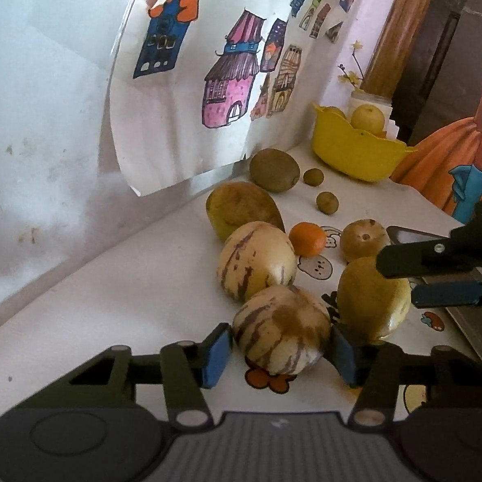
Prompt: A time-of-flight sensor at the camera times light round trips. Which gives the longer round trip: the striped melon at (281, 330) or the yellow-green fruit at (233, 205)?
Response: the yellow-green fruit

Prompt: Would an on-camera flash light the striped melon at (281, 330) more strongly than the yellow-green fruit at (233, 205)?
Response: yes

